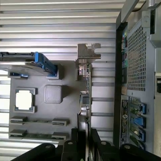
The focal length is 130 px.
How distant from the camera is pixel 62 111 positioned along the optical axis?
342mm

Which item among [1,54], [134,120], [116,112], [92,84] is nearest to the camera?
[1,54]

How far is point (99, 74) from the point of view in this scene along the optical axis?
351 millimetres

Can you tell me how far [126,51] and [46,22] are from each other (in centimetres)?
22.6

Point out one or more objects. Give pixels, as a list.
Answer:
- gpu (85, 87)

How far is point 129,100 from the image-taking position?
32.6 centimetres

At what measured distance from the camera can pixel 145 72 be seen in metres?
0.20

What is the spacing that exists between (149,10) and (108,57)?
0.16 meters

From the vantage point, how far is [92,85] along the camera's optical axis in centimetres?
35.0

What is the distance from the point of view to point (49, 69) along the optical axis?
252 mm

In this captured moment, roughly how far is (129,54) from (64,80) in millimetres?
168

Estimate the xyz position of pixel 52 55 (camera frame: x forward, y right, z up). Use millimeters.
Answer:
(357, -76, 69)

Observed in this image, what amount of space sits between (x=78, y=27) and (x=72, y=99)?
0.19 meters

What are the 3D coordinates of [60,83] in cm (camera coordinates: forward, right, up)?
(34.7, -5.5, -0.7)

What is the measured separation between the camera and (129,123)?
320 millimetres

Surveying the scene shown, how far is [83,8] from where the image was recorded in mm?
360

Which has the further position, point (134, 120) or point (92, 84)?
point (92, 84)

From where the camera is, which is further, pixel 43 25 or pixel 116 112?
pixel 43 25
